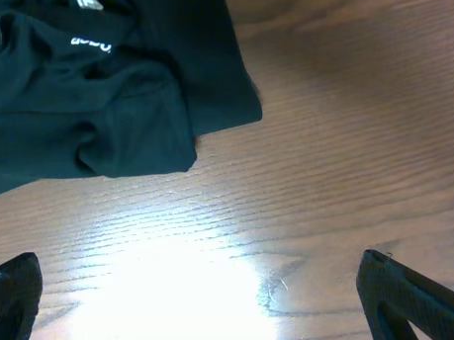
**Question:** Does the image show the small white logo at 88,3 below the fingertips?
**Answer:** no

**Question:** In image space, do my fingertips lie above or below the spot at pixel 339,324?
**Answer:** above

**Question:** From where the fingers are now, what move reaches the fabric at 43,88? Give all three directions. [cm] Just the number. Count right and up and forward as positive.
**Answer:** -11.8, 2.0, 17.0

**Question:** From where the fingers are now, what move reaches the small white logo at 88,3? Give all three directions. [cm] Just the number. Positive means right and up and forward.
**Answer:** -8.0, 7.9, 18.5

